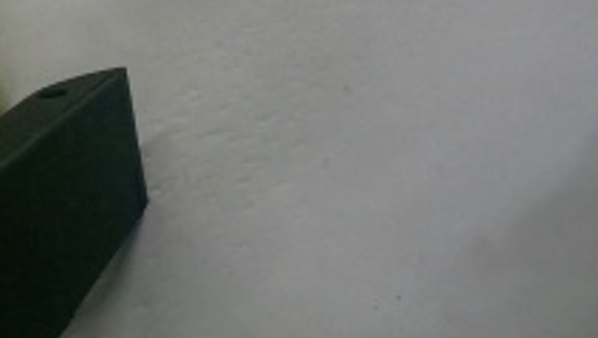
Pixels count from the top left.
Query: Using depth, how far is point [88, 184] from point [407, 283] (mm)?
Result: 46 millimeters
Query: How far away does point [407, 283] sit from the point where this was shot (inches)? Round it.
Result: 4 inches
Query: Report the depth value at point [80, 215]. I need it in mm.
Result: 79 millimeters
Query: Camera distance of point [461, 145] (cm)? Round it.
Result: 10 centimeters
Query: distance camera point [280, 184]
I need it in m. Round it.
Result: 0.10 meters
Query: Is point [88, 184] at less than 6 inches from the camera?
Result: yes
